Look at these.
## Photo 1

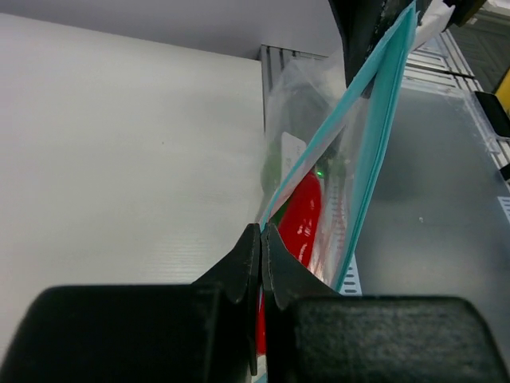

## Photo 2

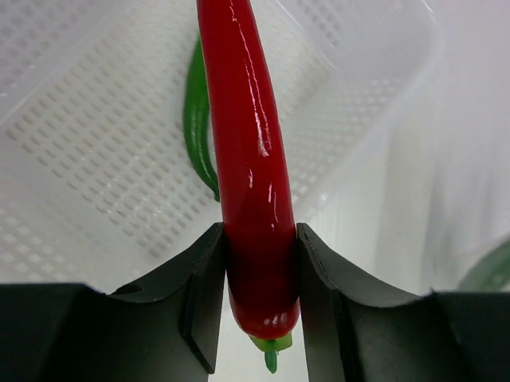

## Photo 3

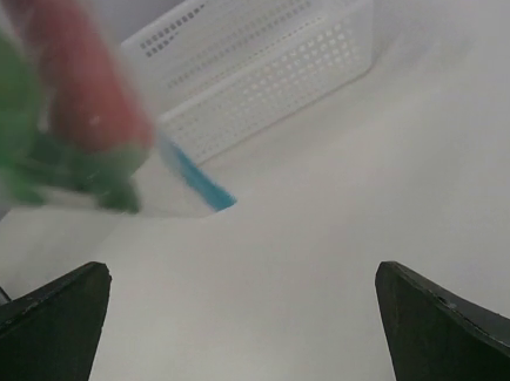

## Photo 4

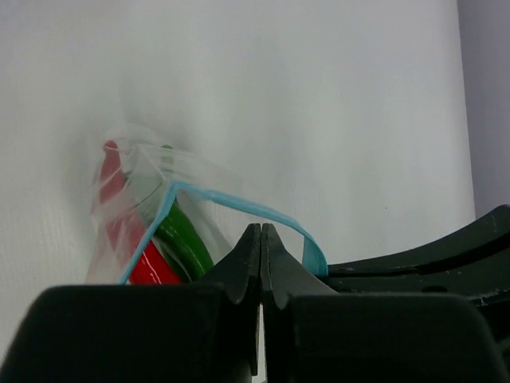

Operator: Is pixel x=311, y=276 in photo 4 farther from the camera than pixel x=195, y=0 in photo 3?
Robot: Nope.
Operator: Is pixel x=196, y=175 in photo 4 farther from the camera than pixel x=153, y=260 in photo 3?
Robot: Nope.
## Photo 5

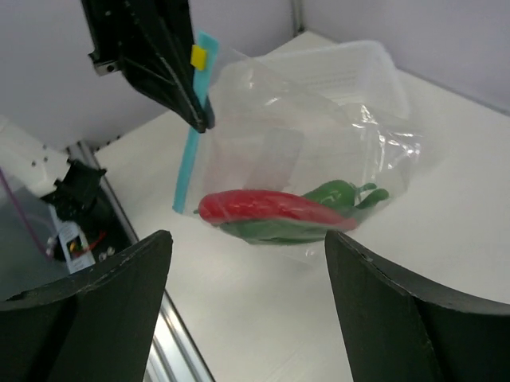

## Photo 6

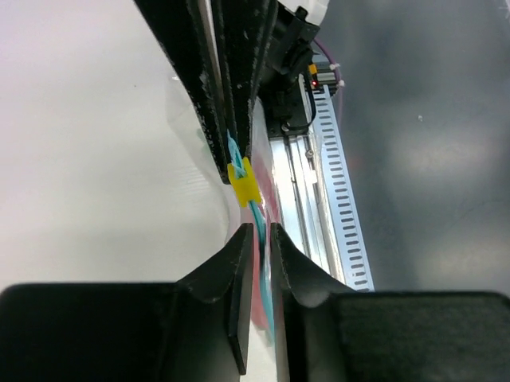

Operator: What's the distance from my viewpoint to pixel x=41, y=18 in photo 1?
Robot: ~23.0 inches.
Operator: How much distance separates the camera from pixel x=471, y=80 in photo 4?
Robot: ~23.0 inches.
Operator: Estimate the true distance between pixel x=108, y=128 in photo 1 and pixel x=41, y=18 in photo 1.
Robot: ~12.1 inches.
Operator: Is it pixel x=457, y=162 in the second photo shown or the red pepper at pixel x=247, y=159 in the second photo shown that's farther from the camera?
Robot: Pixel x=457, y=162 in the second photo shown.
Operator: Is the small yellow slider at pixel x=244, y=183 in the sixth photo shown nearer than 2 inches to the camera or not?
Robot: Nope.
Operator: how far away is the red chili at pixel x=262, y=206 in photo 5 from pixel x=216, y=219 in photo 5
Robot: ~2.1 inches.
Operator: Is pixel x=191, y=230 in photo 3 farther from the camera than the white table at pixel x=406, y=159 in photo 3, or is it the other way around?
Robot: Pixel x=191, y=230 in photo 3.
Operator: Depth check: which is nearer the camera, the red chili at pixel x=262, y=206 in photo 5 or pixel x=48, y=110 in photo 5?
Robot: The red chili at pixel x=262, y=206 in photo 5.
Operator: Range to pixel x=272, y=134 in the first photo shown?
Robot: ~21.6 inches.
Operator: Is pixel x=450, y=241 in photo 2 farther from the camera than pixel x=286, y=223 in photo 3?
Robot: Nope.
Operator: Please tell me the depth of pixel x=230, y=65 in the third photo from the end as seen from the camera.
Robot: ~13.4 inches.
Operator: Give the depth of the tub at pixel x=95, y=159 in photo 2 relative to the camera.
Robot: ~10.8 inches.
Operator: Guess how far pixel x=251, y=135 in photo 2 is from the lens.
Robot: ~4.8 inches.
